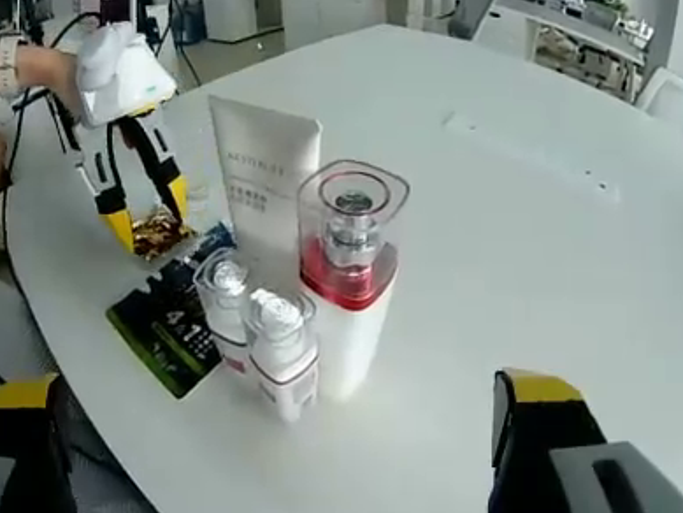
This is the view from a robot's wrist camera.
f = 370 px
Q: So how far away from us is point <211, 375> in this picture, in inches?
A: 10
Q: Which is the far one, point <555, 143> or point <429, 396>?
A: point <555, 143>
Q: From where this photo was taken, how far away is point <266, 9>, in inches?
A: 124
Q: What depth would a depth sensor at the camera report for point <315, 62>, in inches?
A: 28
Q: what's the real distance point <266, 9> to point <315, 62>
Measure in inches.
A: 130
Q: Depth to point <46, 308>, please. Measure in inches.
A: 10
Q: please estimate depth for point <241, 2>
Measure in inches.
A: 112
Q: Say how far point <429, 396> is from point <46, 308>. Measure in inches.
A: 13
